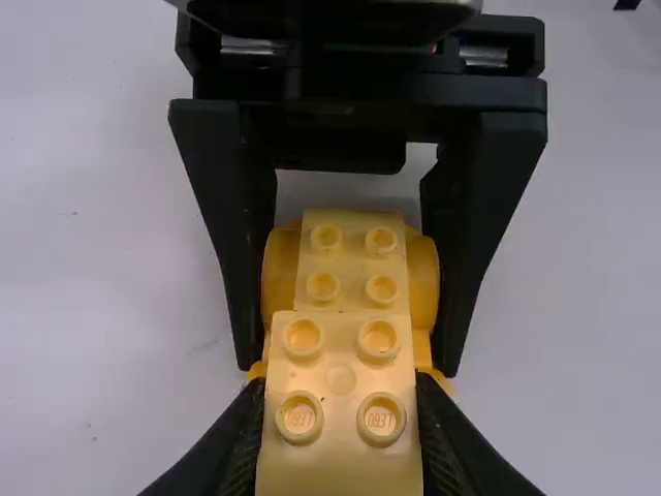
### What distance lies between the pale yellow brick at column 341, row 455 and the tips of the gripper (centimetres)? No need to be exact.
Estimated at 2 cm.

